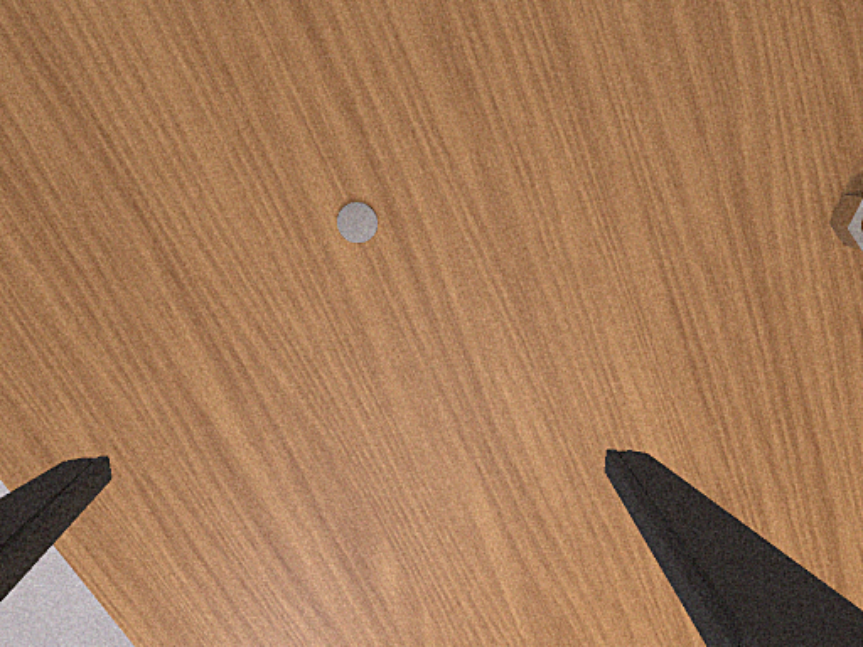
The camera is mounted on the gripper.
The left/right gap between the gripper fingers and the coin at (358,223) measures 2 cm left.
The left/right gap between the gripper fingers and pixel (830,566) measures 26 cm right.
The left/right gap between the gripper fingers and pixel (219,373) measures 9 cm left.
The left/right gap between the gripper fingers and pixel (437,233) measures 2 cm right.
